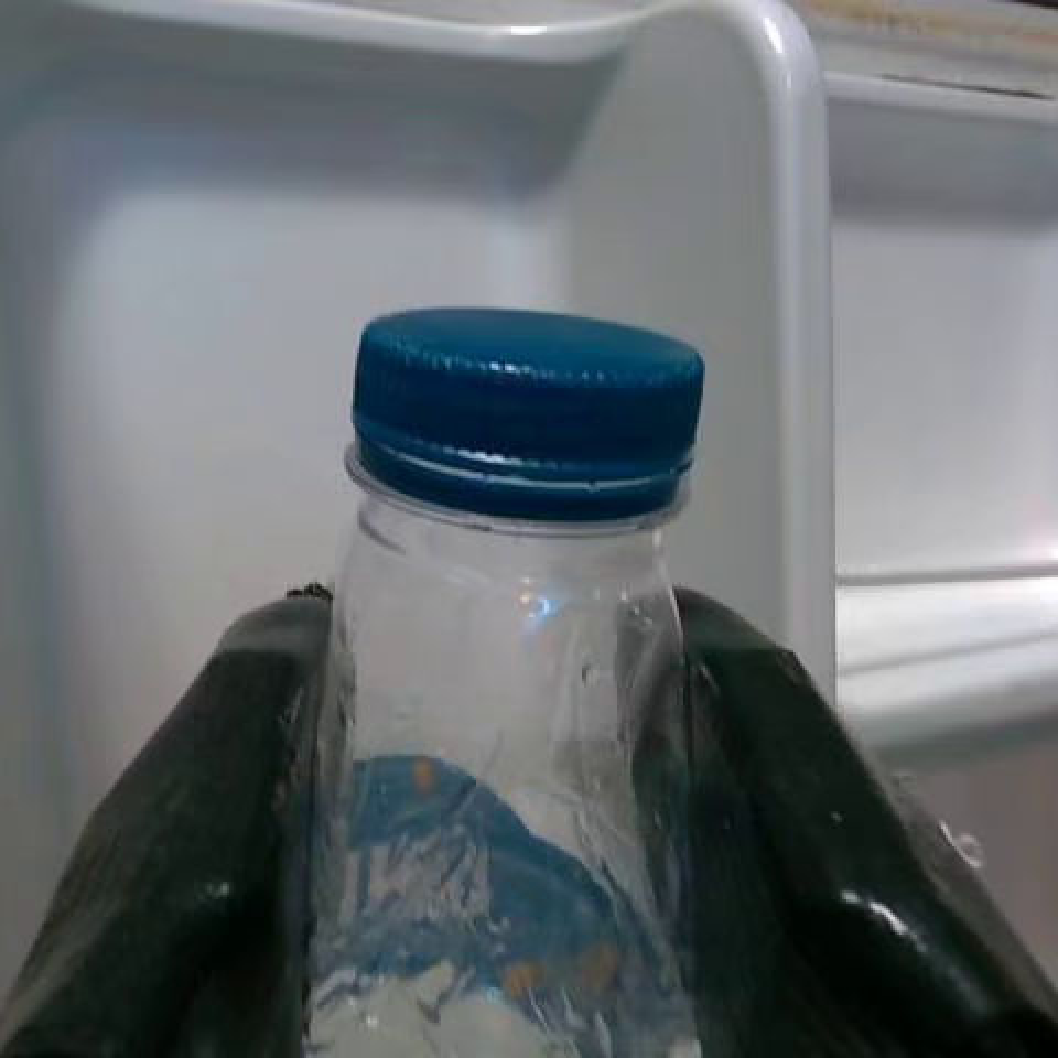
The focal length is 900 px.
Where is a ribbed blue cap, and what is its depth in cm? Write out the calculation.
Position in the image: (527, 406)
Edge pixels: (354, 397), (694, 433)
Size in the image = sqrt((694 - 354)^2 + (433 - 397)^2) = 342 px
Real size: about 2.8 cm
Depth = focal length * real size / size in the image = 900 * 2.8 / 342 = 7.4 cm
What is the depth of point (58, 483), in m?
0.147
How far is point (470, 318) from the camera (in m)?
0.076
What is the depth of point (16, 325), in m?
0.142
